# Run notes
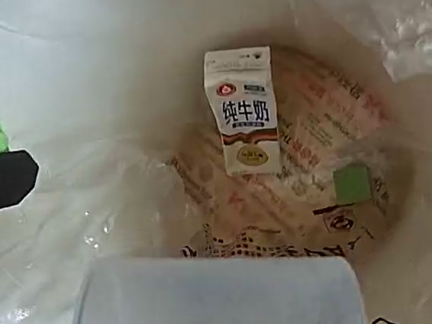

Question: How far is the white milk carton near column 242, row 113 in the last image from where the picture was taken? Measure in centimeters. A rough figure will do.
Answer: 35

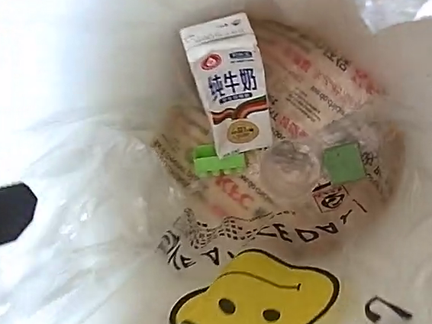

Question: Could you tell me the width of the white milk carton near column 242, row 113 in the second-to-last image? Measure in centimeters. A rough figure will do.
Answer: 5

